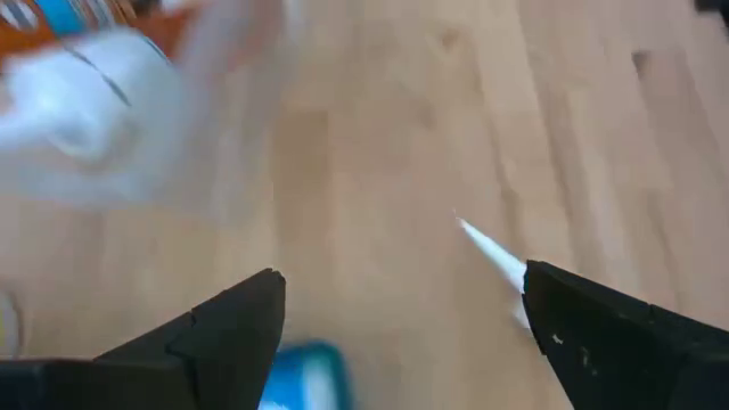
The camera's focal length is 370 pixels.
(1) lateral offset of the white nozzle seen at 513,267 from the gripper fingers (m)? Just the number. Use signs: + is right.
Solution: 0.105
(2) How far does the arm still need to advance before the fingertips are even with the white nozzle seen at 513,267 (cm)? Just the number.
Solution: 16.3
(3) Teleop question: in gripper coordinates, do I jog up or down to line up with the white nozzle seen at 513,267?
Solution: down
